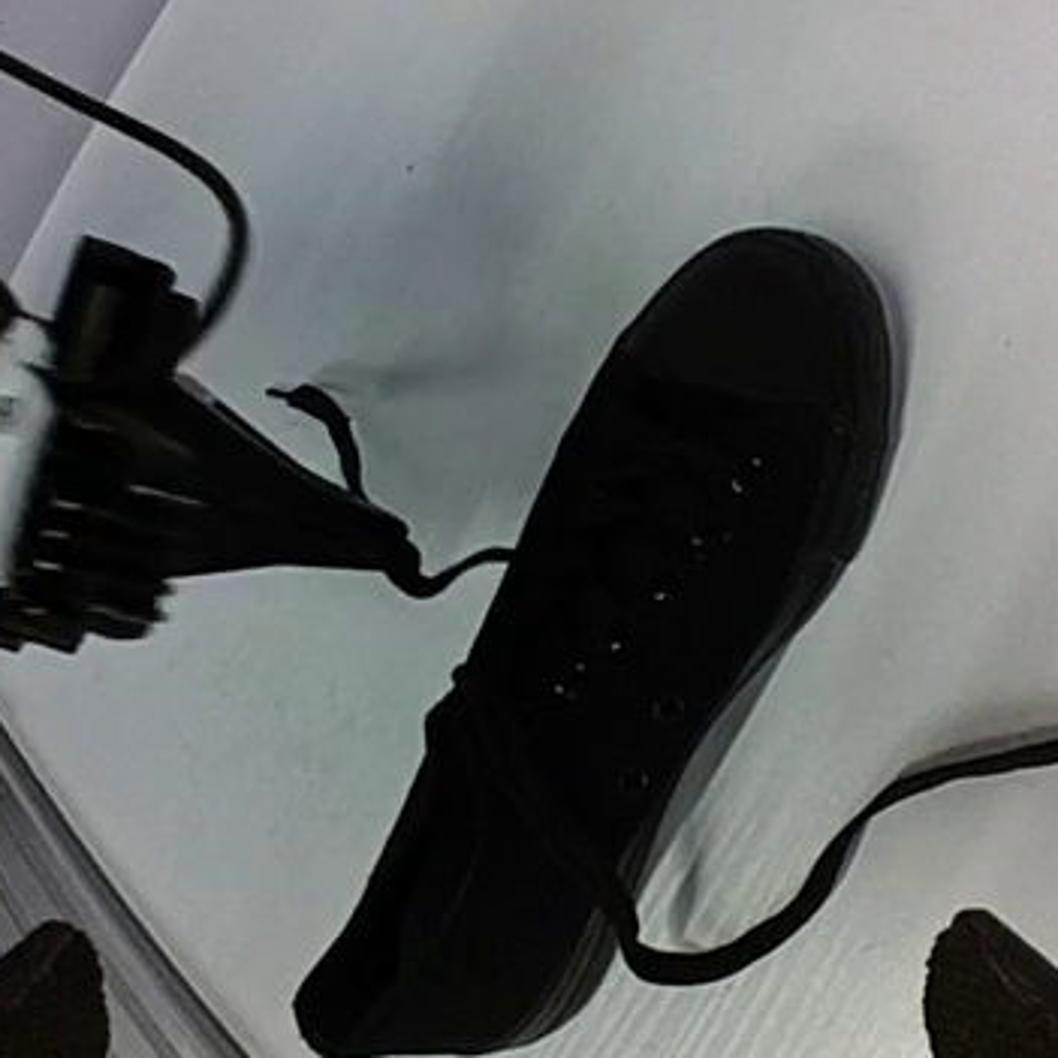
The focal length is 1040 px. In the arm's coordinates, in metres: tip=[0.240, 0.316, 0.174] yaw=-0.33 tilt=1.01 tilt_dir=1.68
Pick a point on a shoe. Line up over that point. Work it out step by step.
Shoe: at (709, 492)
Spot straight below the gripper: (923, 900)
Gap right in the picture ≈ -0.033 m
Gap up in the picture ≈ 0.102 m
Picture right, in the arm's axes = (cos(yaw), sin(yaw)) = (cos(-0.33), sin(-0.33)) = (0.946, -0.324)
Picture up, in the arm's axes = (-sin(yaw), cos(yaw)) = (0.324, 0.946)
Move = gap right × picture right + gap up × picture up = -0.033 × (0.946, -0.324) + 0.102 × (0.324, 0.946) = (0.002, 0.107) m
Goal = tip + move = (0.240, 0.316) + (0.002, 0.107) = (0.242, 0.423) m
Distance to move = √(0.002² + 0.107²) = 0.107 m
Lined up before moving (within 0.02 m)? 0.107 ≥ 0.02, so no
